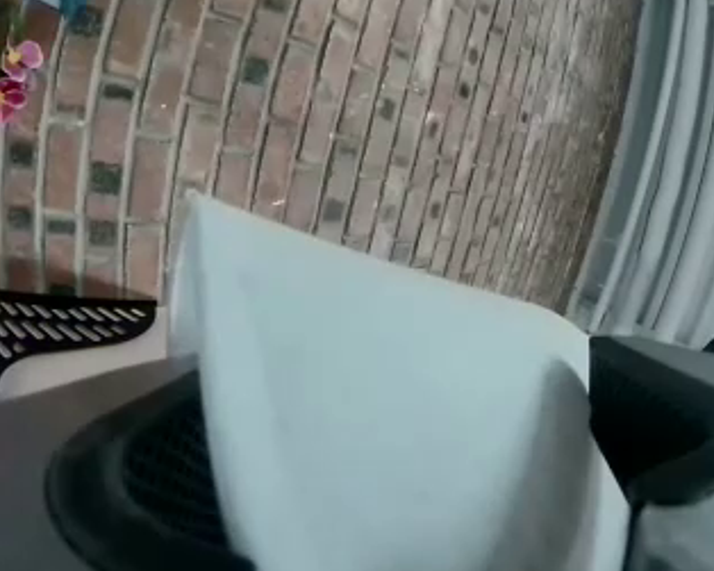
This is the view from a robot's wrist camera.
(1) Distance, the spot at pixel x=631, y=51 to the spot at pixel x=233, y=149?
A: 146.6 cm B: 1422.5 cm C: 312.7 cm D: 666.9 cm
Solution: A
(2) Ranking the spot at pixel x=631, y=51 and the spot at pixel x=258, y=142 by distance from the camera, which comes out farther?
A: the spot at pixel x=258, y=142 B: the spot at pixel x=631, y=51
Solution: B
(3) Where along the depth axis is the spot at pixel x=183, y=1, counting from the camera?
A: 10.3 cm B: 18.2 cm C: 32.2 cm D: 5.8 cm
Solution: C
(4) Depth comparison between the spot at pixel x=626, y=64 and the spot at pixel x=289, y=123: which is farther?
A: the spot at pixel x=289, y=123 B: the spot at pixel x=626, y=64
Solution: B
